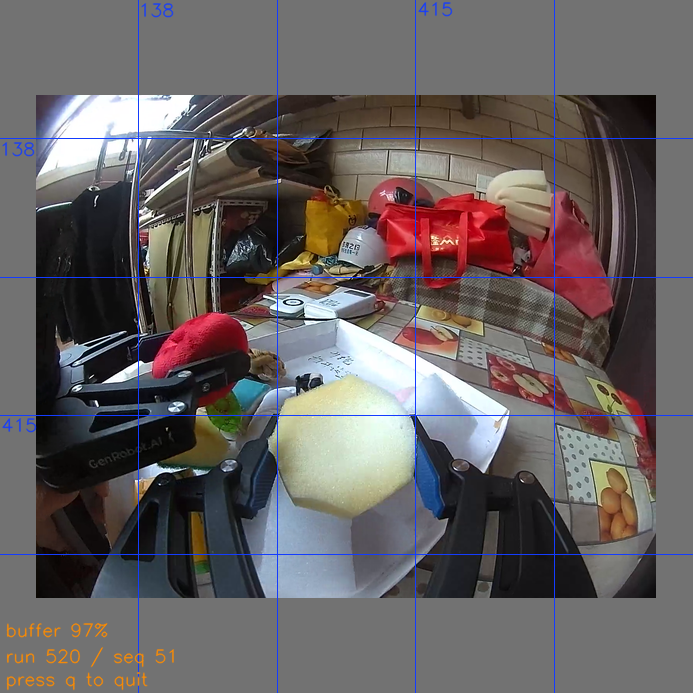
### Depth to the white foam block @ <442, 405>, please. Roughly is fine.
14cm

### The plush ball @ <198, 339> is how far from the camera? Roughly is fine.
12cm

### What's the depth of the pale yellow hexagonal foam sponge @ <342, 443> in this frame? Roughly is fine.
9cm

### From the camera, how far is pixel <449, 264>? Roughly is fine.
56cm

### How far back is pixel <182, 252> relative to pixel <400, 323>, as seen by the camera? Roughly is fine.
55cm

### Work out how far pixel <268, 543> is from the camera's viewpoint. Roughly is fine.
11cm

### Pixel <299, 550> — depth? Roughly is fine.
11cm

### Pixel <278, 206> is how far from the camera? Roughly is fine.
100cm

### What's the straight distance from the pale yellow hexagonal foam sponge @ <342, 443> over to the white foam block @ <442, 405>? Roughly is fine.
8cm

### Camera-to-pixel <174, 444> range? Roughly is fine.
7cm

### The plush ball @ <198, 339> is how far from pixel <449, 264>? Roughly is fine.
62cm

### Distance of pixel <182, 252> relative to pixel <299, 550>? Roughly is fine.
141cm

